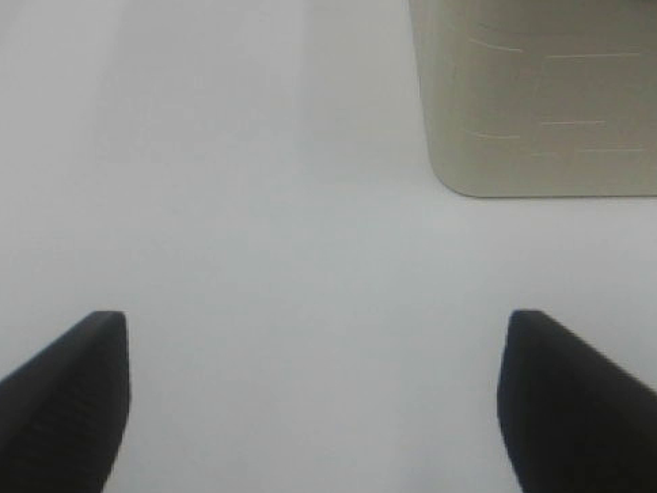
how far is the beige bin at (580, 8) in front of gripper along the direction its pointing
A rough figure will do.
Around 19 centimeters forward.

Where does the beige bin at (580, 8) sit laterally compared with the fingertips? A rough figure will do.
It's 12 centimeters right.

